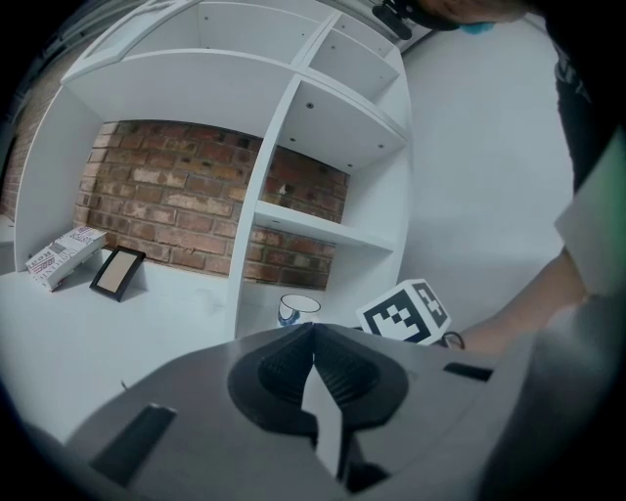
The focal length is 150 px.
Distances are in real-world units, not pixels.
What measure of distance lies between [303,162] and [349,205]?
0.237 meters

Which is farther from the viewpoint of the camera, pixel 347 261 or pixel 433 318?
pixel 347 261

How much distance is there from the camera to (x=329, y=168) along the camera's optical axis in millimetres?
533

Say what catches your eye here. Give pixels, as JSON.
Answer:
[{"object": "cup", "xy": [296, 309]}]

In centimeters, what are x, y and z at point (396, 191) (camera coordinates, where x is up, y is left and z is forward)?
(13.0, -18.4, 28.9)

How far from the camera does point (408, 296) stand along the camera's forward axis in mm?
128

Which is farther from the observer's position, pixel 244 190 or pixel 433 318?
pixel 244 190

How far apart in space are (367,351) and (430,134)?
3.151 ft

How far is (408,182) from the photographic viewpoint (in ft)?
0.898

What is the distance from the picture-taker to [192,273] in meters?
0.333

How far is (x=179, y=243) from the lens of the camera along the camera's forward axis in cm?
37.4

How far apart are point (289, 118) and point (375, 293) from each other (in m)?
0.432

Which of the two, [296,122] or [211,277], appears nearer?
[296,122]

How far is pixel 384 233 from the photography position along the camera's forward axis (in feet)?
1.000

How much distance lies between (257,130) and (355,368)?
0.521 m

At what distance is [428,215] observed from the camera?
0.530 m

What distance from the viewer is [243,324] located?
32.3cm

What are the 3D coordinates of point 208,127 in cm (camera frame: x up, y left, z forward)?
(41.7, 35.5, 35.4)
